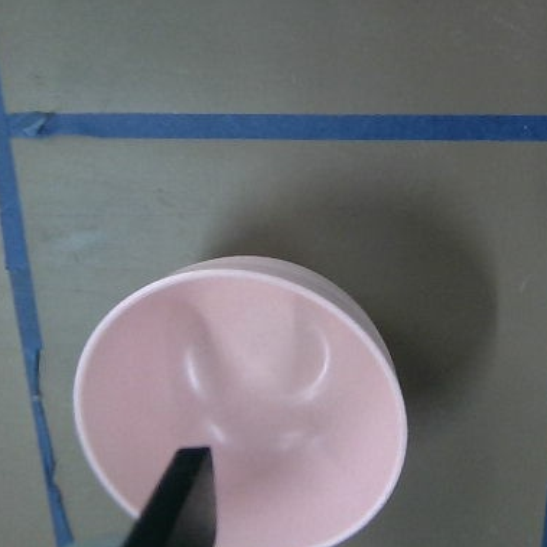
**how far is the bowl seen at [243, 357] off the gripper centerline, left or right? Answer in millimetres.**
Left by 65 mm

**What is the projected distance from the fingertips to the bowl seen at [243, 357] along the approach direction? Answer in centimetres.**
Around 12.5 cm

